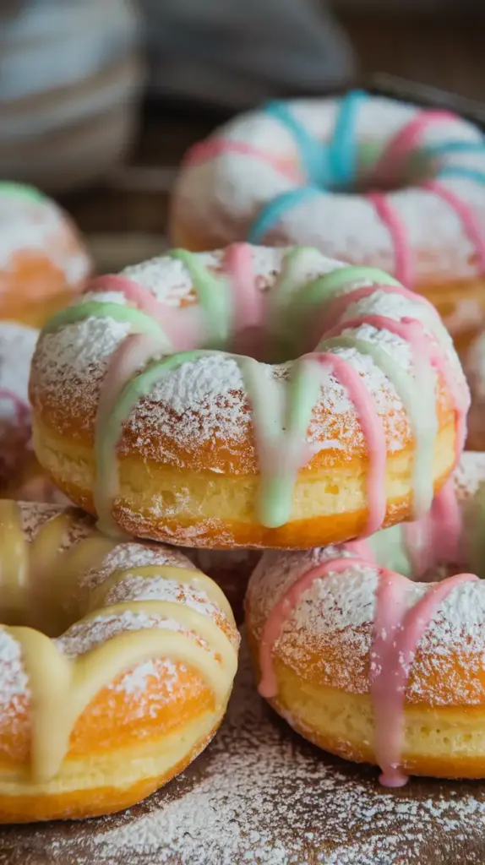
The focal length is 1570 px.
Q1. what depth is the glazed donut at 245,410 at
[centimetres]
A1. 31.7 cm

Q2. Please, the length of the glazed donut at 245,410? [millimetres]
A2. 90 mm

